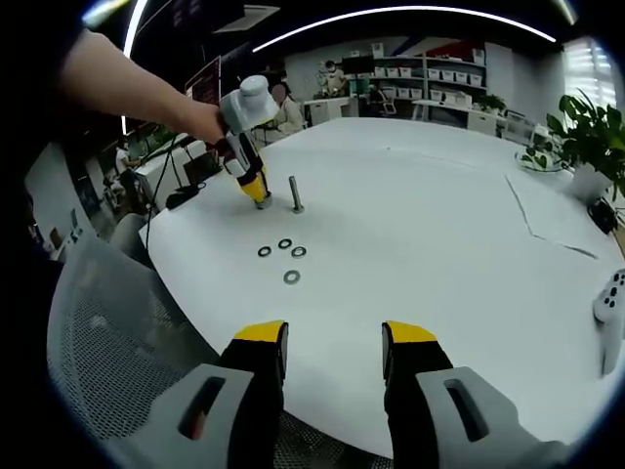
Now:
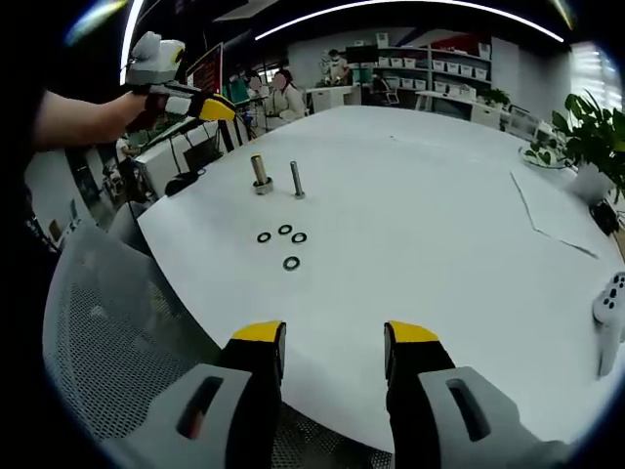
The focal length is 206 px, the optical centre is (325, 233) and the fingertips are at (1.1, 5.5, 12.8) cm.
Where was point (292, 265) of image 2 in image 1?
[292, 279]
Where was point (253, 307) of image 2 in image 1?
[255, 315]
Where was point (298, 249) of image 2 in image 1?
[298, 263]
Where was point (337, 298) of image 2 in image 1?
[337, 308]
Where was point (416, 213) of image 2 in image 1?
[414, 224]
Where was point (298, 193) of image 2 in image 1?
[297, 208]
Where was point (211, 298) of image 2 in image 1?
[213, 311]
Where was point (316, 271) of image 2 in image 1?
[316, 282]
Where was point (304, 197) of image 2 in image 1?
[303, 211]
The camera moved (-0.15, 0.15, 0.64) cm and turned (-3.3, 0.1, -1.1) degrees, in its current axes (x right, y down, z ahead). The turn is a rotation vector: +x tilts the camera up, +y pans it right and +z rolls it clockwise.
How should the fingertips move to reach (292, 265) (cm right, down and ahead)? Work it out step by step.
In image 1: (292, 279)
Lens distortion: small
Without the rotation = (292, 279) rotated by (3.3, -0.1, 1.1) degrees = (291, 266)
Shift in x = 291 − 292 = -1 px, too small to triangulate
Estimated depth ≈ 22.3 cm
Right of the camera = (x − centre x) × depth ÷ focal length = (292 − 325) × 22.3 ÷ 206 = -3.6 cm
Down from the camera = (y − centre y) × depth ÷ focal length = (265 − 233) × 22.3 ÷ 206 = 3.5 cm
From the fingertips = (right, down, depth) − fingertips = (-3.6, 3.5, 22.3) − (1.1, 5.5, 12.8) = (-4.7, -2.0, 9.5) cm
Between the fingers? no
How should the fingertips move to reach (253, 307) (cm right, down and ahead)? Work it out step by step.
In image 1: (255, 315)
Lens distortion: small
Without the rotation = (255, 315) rotated by (3.3, -0.1, 1.1) degrees = (255, 300)
Shift in y = 300 − 307 = -7 px, too small to triangulate
Estimated depth ≈ 18.8 cm
Right of the camera ≈ -7.2 cm
Down from the camera ≈ 7.4 cm
From the fingertips = (right, down, depth) − fingertips = (-7.2, 7.4, 18.8) − (1.1, 5.5, 12.8) = (-8.3, 1.9, 6.0) cm
Between the fingers? no
